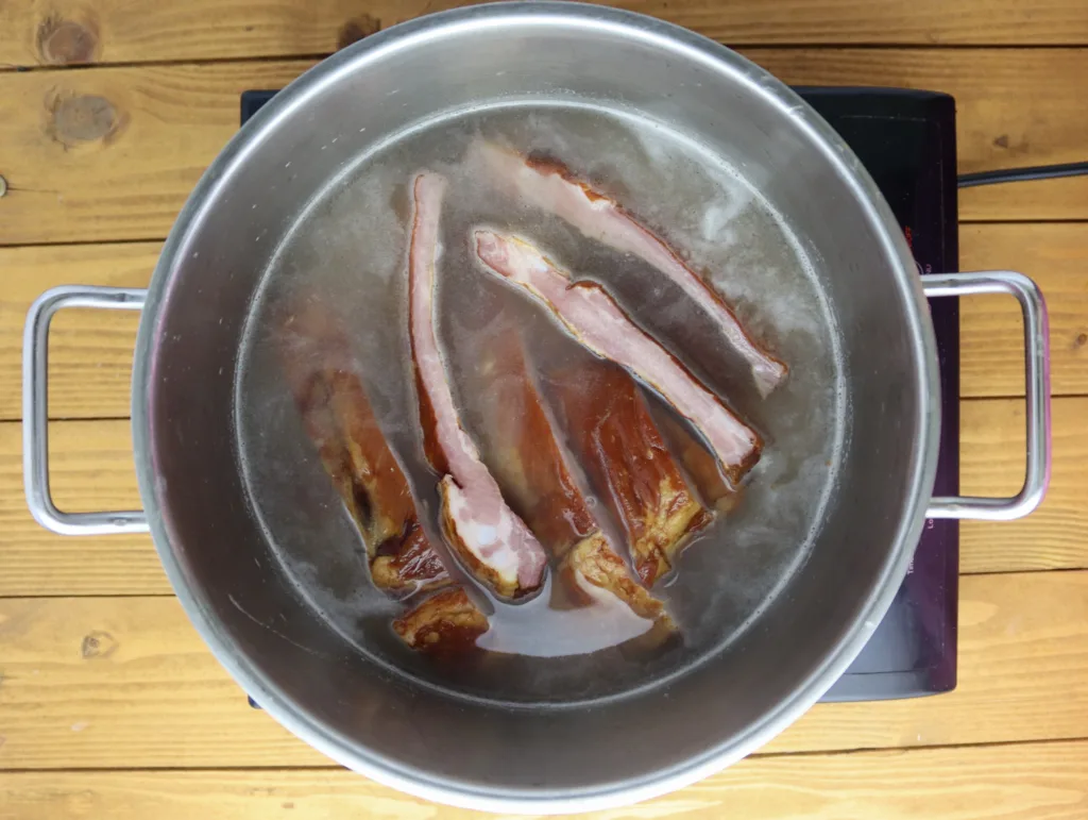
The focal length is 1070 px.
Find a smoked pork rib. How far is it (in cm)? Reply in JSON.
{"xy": [447, 438], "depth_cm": 52.1}
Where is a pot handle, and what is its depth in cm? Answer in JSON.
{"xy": [40, 410], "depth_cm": 44.0}
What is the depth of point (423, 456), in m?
0.530
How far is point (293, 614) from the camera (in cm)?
52.5
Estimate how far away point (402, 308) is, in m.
0.529
